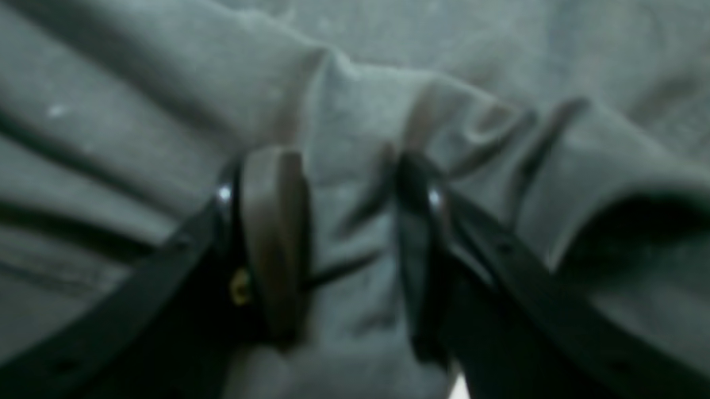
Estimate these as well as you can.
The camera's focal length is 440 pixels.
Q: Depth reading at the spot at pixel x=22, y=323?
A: roughly 10.8cm
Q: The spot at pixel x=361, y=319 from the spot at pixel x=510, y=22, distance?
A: roughly 9.2cm
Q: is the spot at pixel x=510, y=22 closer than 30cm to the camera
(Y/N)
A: Y
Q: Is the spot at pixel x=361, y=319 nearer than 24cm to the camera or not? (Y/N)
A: Y
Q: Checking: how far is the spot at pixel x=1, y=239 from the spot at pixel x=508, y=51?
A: roughly 14.4cm
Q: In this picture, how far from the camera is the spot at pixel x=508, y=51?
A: roughly 12.4cm
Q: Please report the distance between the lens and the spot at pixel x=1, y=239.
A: roughly 10.9cm
